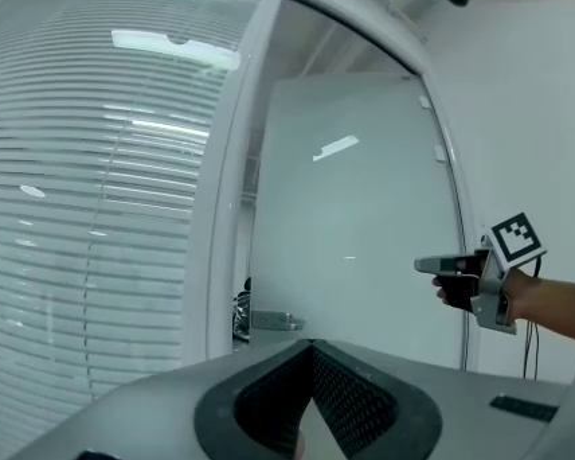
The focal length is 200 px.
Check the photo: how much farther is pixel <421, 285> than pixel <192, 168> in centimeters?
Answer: around 24.1 cm
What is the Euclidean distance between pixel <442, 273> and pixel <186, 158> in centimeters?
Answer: around 47.3 cm
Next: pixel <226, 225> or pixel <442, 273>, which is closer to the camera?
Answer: pixel <442, 273>
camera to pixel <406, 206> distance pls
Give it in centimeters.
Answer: around 66.4 cm
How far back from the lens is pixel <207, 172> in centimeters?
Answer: around 36.4 cm
